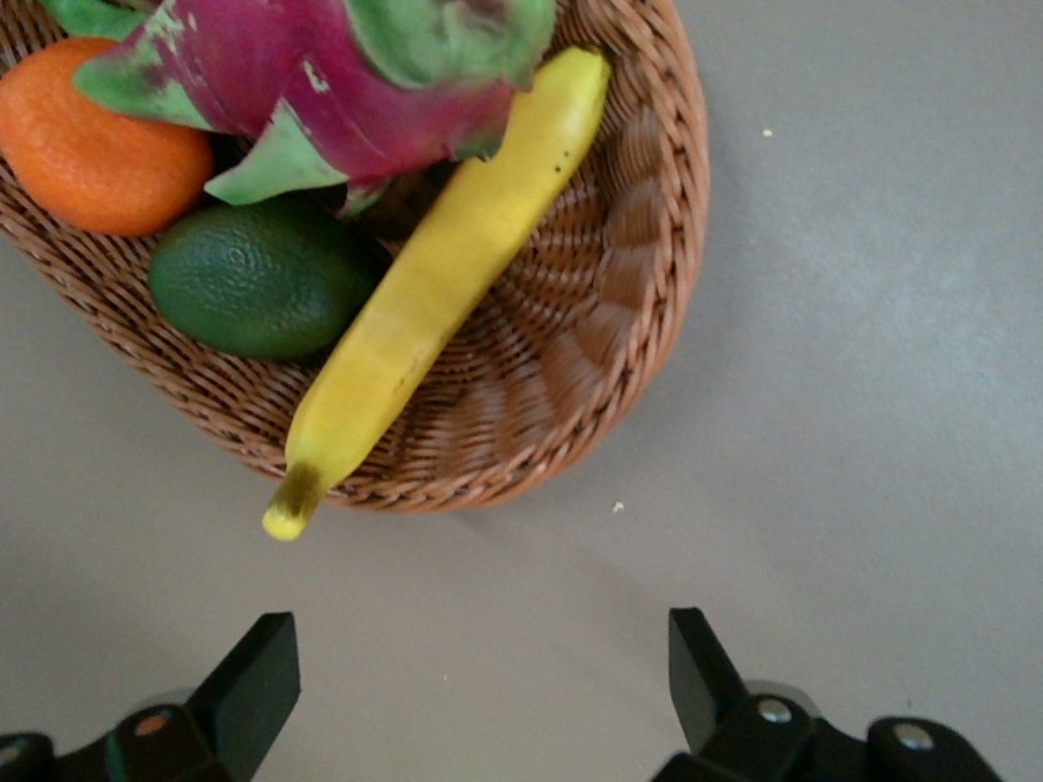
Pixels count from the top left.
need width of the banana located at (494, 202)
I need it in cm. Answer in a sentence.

The width across the banana located at (494, 202) works out to 3.4 cm.

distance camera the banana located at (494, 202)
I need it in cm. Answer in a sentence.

Seen from the camera, the banana located at (494, 202) lies at a depth of 22.1 cm.

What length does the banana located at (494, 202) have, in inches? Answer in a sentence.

Physically, the banana located at (494, 202) is about 7.4 in in length.

